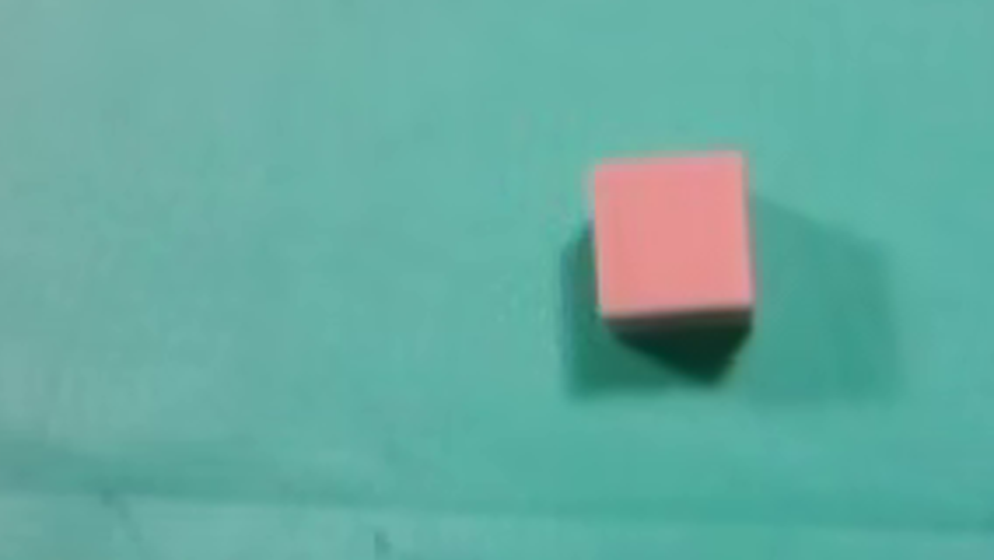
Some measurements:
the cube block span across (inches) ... 1
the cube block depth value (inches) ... 13
